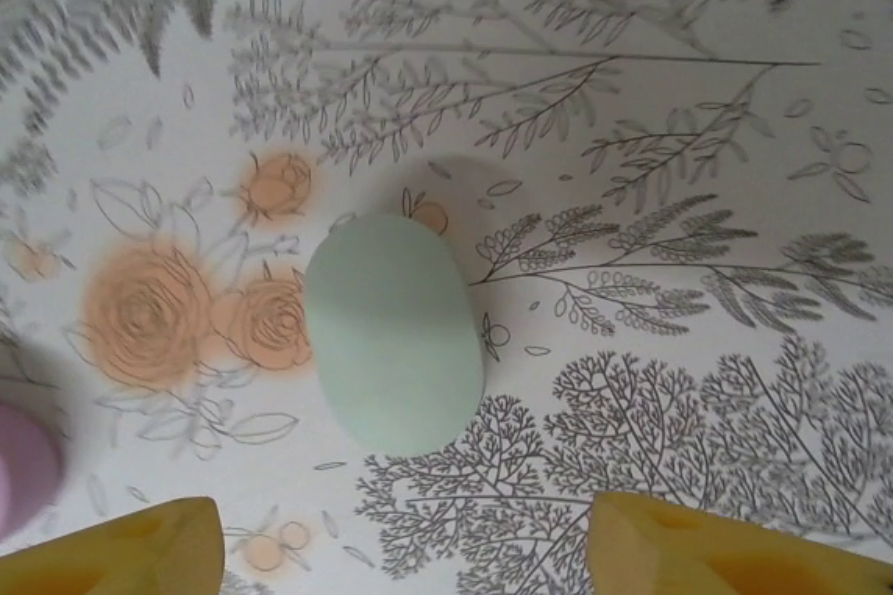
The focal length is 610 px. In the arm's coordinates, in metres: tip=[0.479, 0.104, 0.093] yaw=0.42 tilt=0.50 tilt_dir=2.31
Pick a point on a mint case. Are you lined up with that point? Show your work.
Mint case: pixel (394, 331)
Going straight down, the gripper lands at: (440, 449)
Error right in the picture ~ -0.010 m
Error up in the picture ~ 0.027 m
Picture right, in the arm's axes = (cos(yaw), sin(yaw)) = (cos(0.42), sin(0.42)) = (0.913, 0.408)
Picture up, in the arm's axes = (-sin(yaw), cos(yaw)) = (-0.408, 0.913)
Move = error right * picture right + error up * picture up = -0.010 * (0.913, 0.408) + 0.027 * (-0.408, 0.913) = (-0.020, 0.021) m
Target = tip + move = (0.479, 0.104) + (-0.020, 0.021) = (0.459, 0.125) m
Distance to move = sqrt((-0.020)**2 + 0.021**2) = 0.029 m
Lined up (within 0.02 m)? 0.029 >= 0.02, so no
